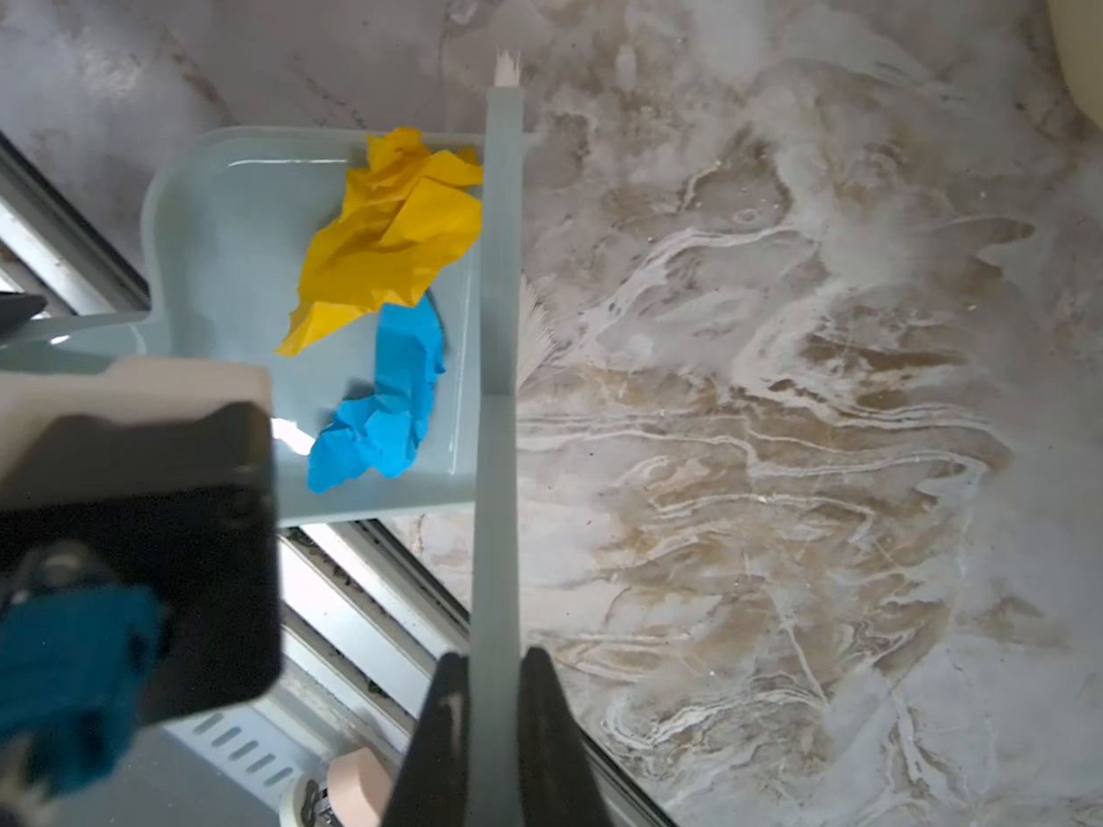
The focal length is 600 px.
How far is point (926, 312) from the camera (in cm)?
22.7
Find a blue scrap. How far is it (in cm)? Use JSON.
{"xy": [379, 425], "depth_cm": 20.8}
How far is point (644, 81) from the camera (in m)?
0.19
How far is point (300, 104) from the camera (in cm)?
19.0
